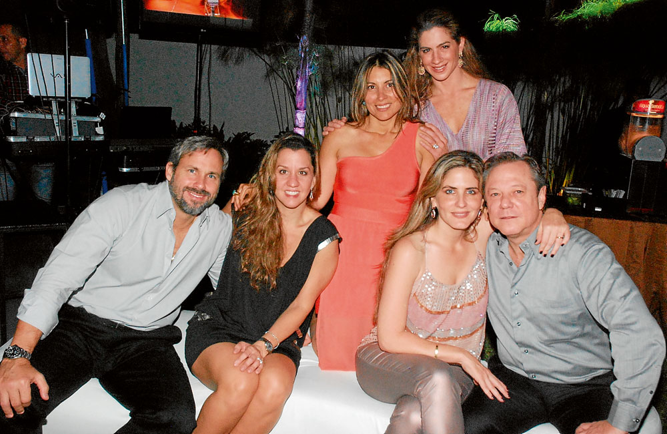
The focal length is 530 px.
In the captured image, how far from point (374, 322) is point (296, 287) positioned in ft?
1.18

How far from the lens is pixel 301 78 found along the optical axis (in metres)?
4.72

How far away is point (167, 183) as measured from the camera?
2.17m

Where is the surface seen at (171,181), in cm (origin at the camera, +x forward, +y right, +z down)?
(215, -66, -14)

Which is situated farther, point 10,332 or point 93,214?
point 10,332

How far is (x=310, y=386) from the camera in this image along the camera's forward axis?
2121 millimetres

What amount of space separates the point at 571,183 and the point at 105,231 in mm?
4137

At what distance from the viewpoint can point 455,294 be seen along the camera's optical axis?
1.96 meters

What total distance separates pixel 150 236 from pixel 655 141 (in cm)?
280

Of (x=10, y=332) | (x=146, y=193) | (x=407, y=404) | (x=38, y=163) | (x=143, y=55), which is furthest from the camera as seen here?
(x=143, y=55)

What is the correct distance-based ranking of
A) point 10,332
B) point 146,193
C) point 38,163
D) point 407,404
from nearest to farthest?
point 407,404 → point 146,193 → point 10,332 → point 38,163

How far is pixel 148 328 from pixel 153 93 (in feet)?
17.3

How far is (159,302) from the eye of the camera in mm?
2145

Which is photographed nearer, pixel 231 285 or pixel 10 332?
pixel 231 285

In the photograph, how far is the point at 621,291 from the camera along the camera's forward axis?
1.72m

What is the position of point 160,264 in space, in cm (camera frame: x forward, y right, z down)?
(213, -70, 19)

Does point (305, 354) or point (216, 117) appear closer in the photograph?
point (305, 354)

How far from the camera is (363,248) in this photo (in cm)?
240

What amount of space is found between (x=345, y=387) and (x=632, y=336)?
106cm

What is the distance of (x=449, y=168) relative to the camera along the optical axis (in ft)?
6.41

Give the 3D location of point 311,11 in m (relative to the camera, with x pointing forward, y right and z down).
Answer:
(5.28, -0.22, -2.06)

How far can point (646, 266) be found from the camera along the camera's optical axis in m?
2.96

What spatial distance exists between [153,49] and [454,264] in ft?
19.2
